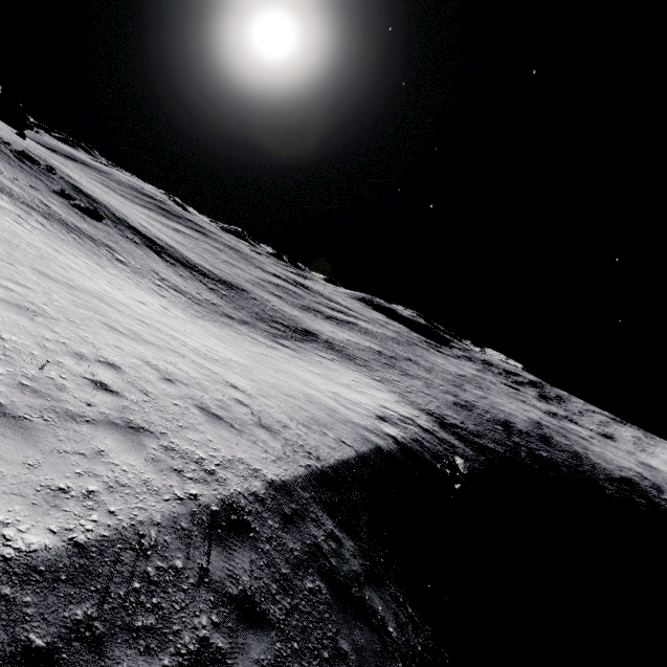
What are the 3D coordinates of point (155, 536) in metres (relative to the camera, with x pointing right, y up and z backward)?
(-2.01, -2.29, -3.78)

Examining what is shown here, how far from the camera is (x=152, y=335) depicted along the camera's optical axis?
1110 cm

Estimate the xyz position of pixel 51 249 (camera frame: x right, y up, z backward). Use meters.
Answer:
(-14.34, 4.25, -17.08)

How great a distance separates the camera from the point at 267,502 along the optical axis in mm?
5993

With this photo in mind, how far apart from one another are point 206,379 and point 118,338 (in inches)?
95.3

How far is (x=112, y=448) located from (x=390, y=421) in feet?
66.2

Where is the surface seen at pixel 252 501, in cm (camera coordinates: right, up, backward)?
(-136, -283, -566)

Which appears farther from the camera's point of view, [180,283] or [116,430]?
[180,283]

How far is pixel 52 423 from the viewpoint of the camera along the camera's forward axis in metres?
4.24

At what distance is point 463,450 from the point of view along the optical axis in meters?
30.6

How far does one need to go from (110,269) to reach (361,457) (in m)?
21.6

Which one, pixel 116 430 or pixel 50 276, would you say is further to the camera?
pixel 50 276

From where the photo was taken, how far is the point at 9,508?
2975 millimetres

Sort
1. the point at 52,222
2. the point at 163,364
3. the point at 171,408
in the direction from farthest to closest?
the point at 52,222
the point at 163,364
the point at 171,408

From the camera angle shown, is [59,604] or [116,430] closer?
[59,604]

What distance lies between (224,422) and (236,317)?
96.2ft

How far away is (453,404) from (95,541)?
160ft

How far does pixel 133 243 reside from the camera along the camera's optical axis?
120 feet

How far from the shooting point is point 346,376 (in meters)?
33.7

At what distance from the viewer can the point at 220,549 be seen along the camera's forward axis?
4423mm

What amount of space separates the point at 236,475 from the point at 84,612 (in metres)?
3.10

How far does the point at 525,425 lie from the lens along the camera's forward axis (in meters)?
54.4

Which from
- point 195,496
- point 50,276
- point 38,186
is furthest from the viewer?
point 38,186
